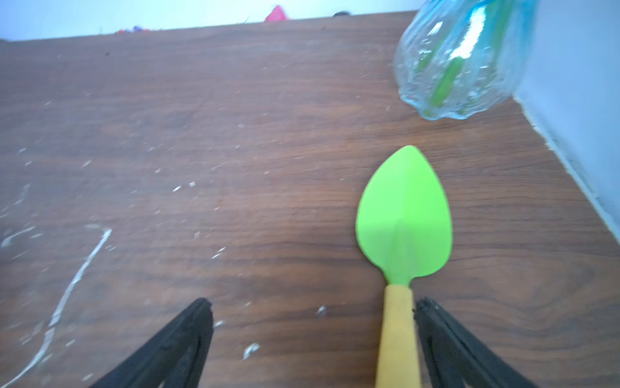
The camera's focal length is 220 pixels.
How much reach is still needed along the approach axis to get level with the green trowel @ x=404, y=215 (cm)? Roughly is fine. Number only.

9

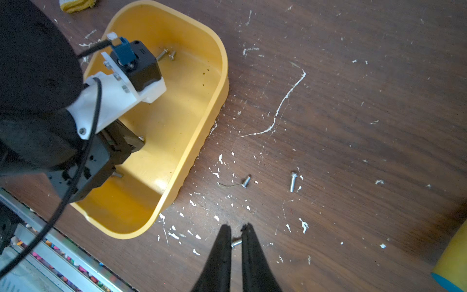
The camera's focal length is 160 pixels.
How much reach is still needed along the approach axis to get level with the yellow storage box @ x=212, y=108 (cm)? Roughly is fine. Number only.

12

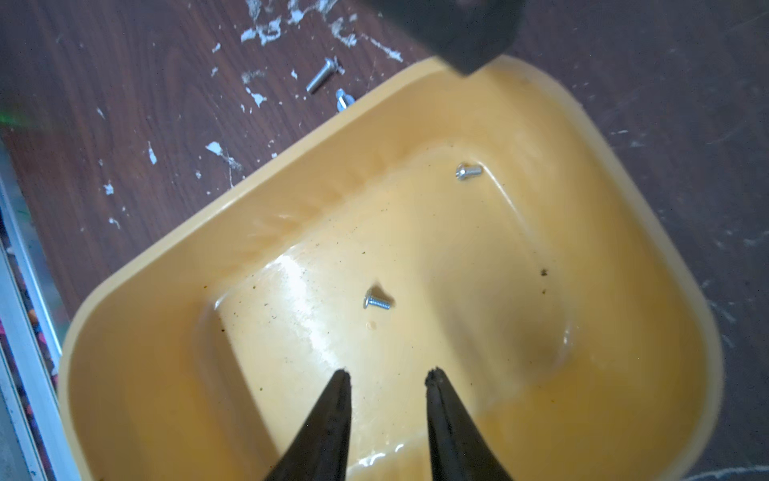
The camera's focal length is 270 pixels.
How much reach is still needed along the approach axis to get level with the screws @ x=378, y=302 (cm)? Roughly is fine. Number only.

7

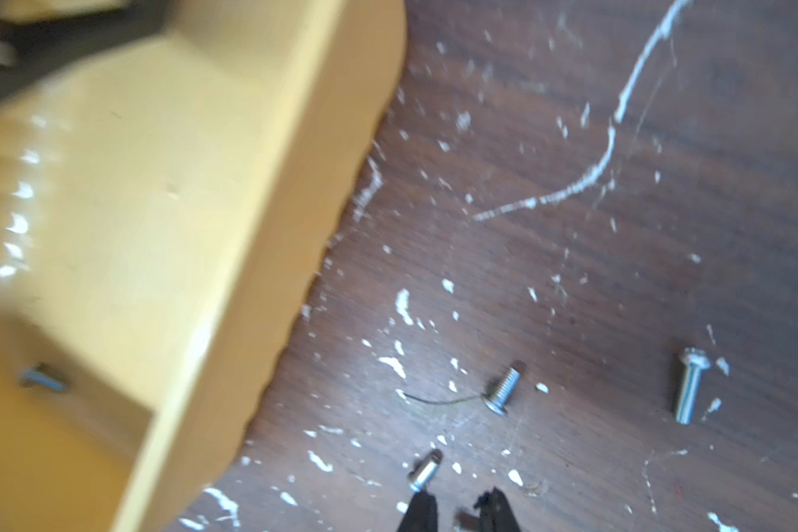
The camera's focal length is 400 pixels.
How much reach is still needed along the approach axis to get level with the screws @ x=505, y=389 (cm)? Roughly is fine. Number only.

5

